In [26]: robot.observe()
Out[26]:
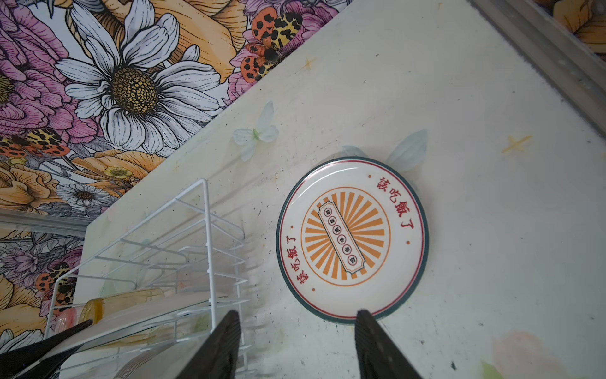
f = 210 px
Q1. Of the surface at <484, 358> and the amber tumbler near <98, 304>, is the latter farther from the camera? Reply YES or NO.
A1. YES

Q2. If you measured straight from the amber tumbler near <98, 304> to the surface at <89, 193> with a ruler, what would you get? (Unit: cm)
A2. Around 51.1 cm

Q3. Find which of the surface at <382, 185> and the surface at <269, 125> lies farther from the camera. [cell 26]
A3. The surface at <269, 125>

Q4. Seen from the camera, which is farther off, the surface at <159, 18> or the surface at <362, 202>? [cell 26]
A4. The surface at <159, 18>

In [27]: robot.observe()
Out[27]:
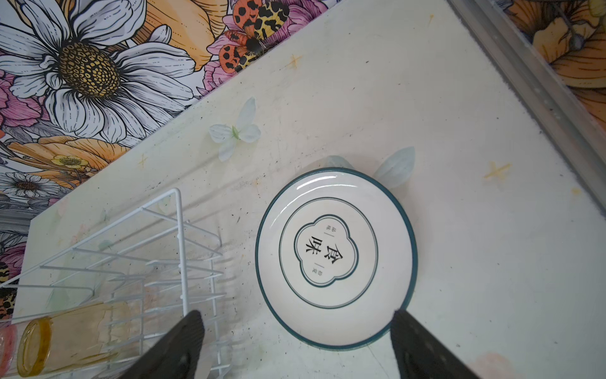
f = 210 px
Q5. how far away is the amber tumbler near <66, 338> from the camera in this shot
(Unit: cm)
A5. Around 27.0 cm

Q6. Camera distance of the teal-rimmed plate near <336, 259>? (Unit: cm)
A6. Around 23.6 cm

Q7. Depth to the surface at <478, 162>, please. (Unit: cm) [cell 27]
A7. Around 21.3 cm

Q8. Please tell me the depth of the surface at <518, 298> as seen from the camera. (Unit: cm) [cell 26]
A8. Around 17.5 cm

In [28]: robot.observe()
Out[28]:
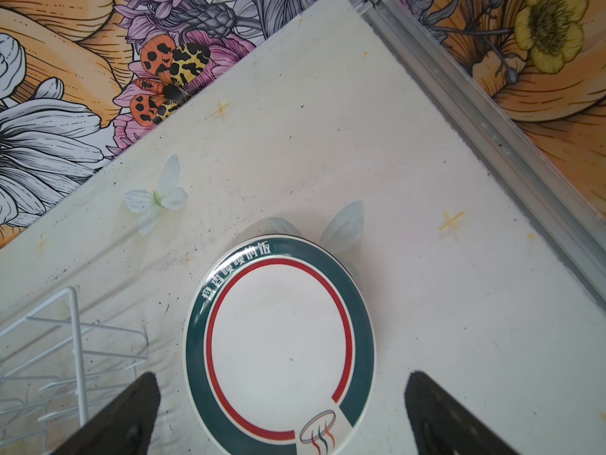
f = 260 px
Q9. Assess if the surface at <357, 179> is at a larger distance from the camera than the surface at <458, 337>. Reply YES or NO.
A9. YES

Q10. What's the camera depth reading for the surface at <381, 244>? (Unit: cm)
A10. Around 24.0 cm

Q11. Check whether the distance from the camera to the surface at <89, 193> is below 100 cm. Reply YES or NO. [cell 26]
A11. YES

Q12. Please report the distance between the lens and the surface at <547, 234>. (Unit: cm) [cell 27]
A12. Around 18.2 cm

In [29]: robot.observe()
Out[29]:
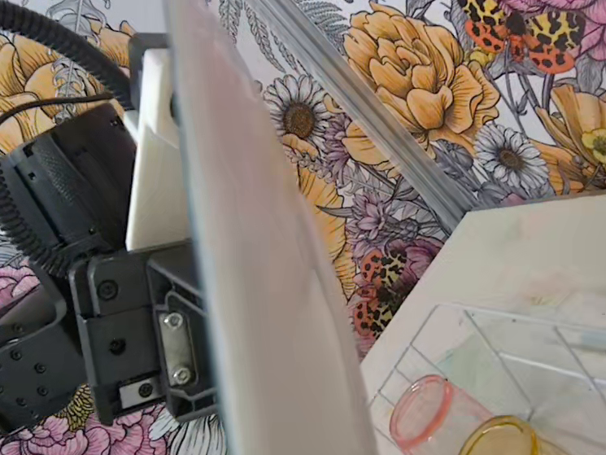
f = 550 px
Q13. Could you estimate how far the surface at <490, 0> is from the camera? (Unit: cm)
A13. Around 57.8 cm

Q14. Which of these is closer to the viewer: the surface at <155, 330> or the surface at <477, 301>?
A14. The surface at <155, 330>

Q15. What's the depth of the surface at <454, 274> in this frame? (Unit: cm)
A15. Around 78.2 cm

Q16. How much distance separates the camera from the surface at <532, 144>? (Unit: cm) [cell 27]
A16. Around 19.9 cm

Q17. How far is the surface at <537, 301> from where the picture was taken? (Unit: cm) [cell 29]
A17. Around 58.7 cm

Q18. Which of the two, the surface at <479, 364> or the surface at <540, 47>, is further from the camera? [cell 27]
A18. The surface at <540, 47>

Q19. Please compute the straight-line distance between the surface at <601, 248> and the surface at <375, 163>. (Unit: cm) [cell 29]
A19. Around 43.9 cm

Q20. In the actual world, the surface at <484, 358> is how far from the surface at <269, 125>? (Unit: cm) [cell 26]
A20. Around 38.5 cm

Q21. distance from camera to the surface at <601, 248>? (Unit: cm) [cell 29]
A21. Around 55.7 cm

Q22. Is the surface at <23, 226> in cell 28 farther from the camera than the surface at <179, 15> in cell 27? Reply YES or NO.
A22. YES

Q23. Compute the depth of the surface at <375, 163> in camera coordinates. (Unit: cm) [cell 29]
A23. Around 93.1 cm

